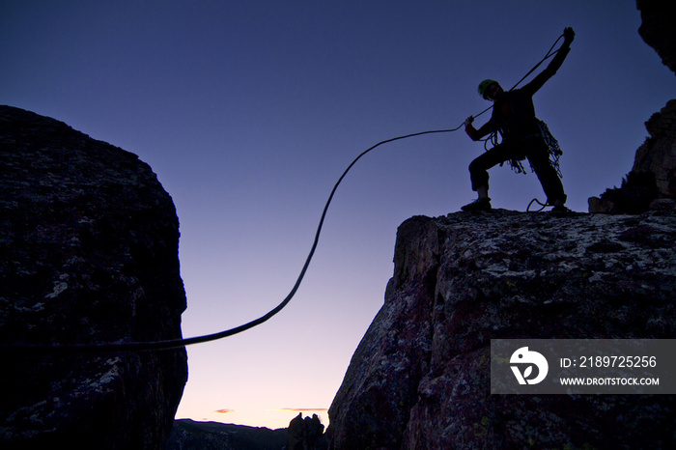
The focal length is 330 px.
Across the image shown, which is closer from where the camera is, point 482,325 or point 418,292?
point 482,325

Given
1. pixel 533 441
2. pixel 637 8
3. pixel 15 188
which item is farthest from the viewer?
pixel 637 8

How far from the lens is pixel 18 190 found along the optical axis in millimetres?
3053

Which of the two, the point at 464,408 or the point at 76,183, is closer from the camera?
the point at 464,408

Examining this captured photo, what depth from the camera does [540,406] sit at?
7.13ft

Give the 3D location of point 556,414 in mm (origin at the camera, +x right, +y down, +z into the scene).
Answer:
(1398, 1212, 2102)

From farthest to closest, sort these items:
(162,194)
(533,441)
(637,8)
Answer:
1. (637,8)
2. (162,194)
3. (533,441)

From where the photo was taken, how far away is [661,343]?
7.39 ft

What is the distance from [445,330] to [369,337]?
1.93 meters

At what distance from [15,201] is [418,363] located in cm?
412

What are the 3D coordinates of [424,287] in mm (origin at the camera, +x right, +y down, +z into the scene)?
(1131, 815, 4305)

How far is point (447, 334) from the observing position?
3.12 m

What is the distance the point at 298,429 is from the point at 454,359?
719 cm

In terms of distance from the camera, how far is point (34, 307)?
7.73 feet

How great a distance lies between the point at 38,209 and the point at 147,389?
1.91 m

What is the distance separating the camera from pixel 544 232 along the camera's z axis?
3.59 m

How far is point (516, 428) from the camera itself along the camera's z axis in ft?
6.93

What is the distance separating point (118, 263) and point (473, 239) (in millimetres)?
3686

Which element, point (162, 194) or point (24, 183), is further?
point (162, 194)

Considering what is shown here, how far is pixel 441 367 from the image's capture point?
9.86 feet

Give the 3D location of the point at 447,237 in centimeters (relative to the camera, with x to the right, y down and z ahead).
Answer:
(140, 15, 421)

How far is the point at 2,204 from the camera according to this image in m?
2.84

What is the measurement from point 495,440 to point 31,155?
200 inches
